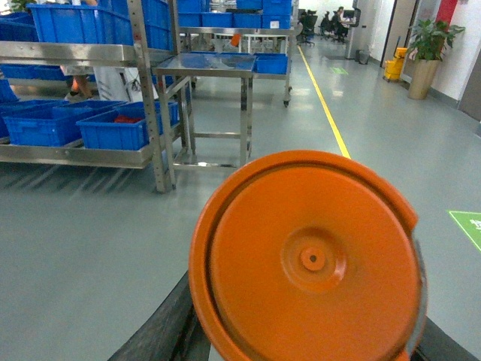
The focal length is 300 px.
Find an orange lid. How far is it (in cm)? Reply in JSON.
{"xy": [304, 272], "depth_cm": 6.7}
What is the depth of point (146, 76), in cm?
157.6
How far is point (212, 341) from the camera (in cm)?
6.5
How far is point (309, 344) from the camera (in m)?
0.065
